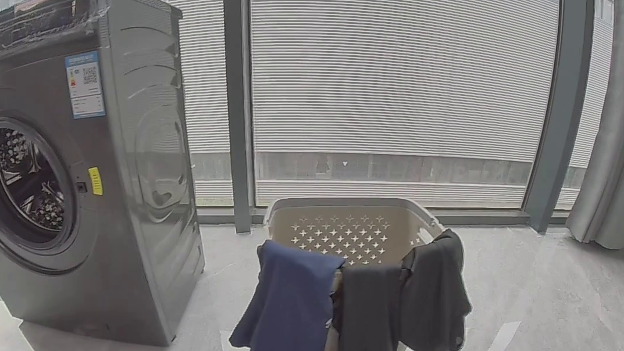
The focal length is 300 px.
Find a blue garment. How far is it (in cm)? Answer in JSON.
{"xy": [286, 319], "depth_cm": 53.3}
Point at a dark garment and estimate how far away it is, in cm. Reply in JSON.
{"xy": [367, 307], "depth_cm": 53.4}
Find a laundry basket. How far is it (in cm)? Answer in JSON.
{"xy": [364, 229], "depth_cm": 77.9}
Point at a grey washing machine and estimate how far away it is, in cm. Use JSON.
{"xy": [57, 99], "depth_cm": 44.5}
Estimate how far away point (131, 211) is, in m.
0.552
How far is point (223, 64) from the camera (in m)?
1.102
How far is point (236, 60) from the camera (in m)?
0.978
